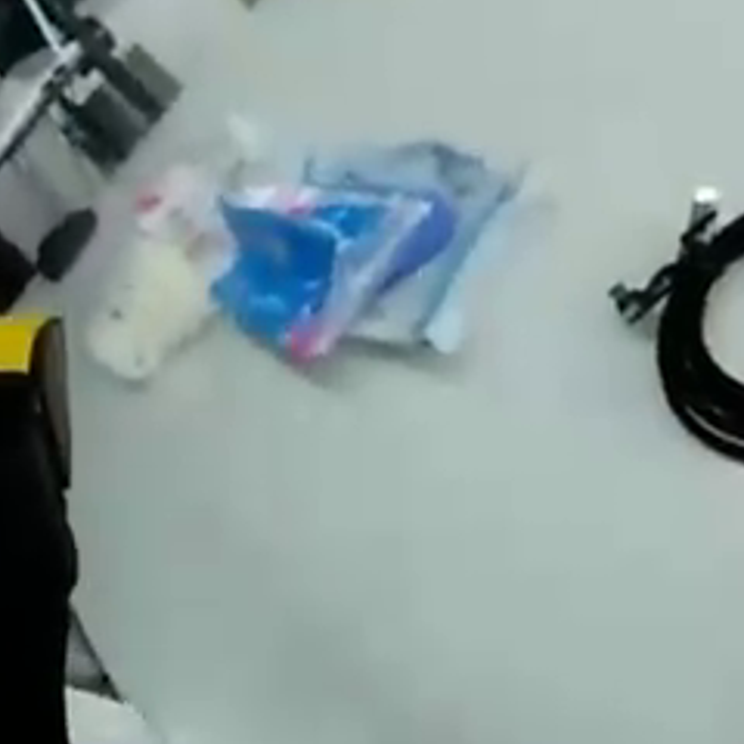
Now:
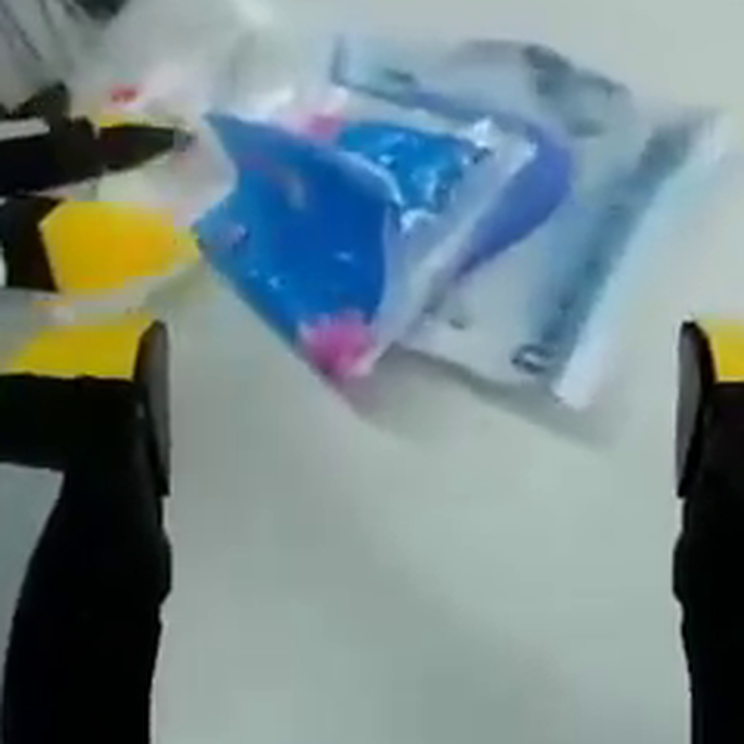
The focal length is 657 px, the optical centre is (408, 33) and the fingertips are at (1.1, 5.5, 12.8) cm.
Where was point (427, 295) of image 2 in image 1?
[361, 302]
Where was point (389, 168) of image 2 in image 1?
[337, 227]
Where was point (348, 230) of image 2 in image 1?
[313, 269]
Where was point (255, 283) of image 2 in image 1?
[251, 313]
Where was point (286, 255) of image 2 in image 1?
[272, 292]
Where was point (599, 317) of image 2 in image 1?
[454, 295]
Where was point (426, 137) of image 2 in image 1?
[363, 208]
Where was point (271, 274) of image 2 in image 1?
[261, 305]
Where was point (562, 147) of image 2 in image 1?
[450, 204]
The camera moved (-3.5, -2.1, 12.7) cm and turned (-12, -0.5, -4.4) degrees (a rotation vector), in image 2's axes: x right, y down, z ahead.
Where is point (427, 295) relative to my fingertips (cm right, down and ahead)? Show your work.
Same point in image 1: (361, 302)
Lens distortion: significant, but it mostly cancels in the depth
With the camera's turn undone = (361, 302) rotated by (12, 0.5, 4.4) degrees = (355, 148)
Parallax in y = 148 − 295 = -147 px
Pixels from centre = 148 − 33 = 115 px
Depth = (focal length × move down − pixels from centre × move ahead) / parallax = (657 × (-2.1) − 115 × 12.7) / (-147) = (-1379.7 − 1460.5) / (-147) = -2840.2 / (-147) = 19.3 cm
Right of the camera ≈ 0.6 cm
Down from the camera ≈ 8.2 cm
From the fingertips = (right, down, depth) − fingertips = (0.6, 8.2, 19.3) − (1.1, 5.5, 12.8) = (-0.5, 2.7, 6.5) cm
Between the fingers? no
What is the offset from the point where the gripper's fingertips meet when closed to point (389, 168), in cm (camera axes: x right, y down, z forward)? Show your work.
Same point in image 1: (337, 227)
Lens distortion: too large to triangulate
Estimated depth ≈ 22.4 cm
Right of the camera = (x − centre x) × depth / focal length = (389 − 408) × 22.4 / 657 = -0.6 cm
Down from the camera = (y − centre y) × depth / focal length = (168 − 33) × 22.4 / 657 = 4.6 cm
From the fingertips = (right, down, depth) − fingertips = (-0.6, 4.6, 22.4) − (1.1, 5.5, 12.8) = (-1.7, -0.9, 9.6) cm
Between the fingers? no
